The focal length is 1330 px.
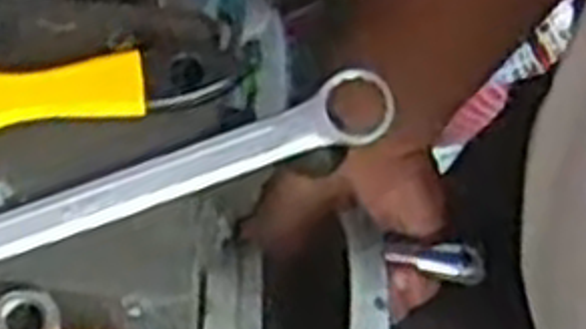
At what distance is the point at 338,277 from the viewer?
0.645 m

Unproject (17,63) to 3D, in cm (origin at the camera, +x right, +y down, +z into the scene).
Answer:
(-10.3, -3.7, 48.7)

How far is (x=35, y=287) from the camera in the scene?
0.478 m

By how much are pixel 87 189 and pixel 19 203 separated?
0.025m

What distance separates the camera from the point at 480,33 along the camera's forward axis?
23.64 inches

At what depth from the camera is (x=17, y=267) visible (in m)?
0.475

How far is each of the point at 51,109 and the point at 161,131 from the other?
0.138 feet

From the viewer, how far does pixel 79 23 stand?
1.628 feet

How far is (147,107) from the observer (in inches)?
18.95

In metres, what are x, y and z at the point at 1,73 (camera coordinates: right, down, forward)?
(-0.106, -0.033, 0.477)

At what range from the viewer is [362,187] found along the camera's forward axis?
0.642 m

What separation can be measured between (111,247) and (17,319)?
0.043 m

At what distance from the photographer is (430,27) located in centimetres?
59.0

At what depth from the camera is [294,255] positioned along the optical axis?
2.122 ft

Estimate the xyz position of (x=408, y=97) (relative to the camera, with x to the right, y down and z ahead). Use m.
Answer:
(0.052, -0.031, 0.609)
